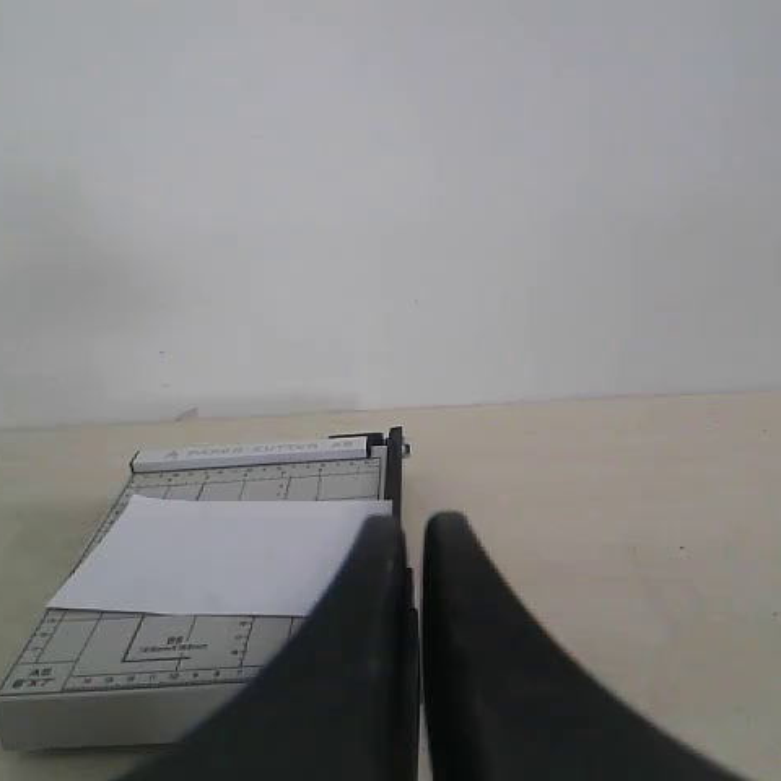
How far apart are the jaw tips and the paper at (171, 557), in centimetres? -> That's about 38.2 cm.
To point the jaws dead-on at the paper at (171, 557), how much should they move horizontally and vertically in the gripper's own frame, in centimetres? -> Move 13.7 cm to the left and 19.9 cm down.
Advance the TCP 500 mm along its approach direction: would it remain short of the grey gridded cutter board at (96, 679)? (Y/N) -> N
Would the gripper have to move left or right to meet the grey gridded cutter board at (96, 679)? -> Pretty sure it's left.
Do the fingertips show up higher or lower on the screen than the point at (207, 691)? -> The fingertips are higher in the photo.
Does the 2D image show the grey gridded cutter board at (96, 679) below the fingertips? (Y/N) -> Y.
